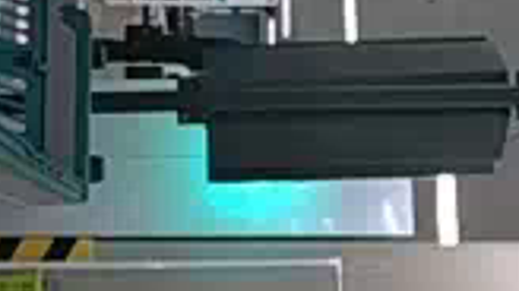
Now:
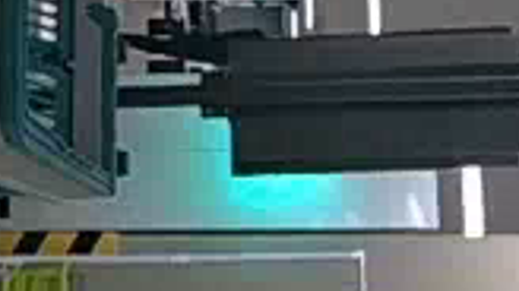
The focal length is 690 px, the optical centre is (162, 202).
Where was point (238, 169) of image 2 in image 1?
[215, 175]
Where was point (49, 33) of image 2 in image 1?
[21, 36]
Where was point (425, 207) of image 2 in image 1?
[400, 214]
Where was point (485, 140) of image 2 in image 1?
[461, 149]
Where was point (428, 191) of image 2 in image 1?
[403, 198]
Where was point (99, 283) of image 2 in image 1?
[74, 289]
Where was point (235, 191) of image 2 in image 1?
[210, 197]
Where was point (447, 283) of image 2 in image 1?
[422, 290]
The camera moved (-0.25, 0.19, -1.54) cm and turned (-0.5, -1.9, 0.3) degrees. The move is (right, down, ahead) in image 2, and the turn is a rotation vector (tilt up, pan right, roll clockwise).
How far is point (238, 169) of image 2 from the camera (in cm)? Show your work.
Match in image 1: (215, 175)
Lens distortion: small
Corrected for the turn = (215, 175) rotated by (0.5, 1.9, -0.3) degrees = (238, 169)
Shift in x = 238 − 238 = 0 px, too small to triangulate
Depth by eye ≈ 173.3 cm
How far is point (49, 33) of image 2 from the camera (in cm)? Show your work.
Match in image 1: (21, 36)
Lens distortion: small
Corrected for the turn = (21, 36) rotated by (0.5, 1.9, -0.3) degrees = (44, 31)
Shift in x = 44 − 49 = -5 px, too small to triangulate
Depth by eye ≈ 65.0 cm
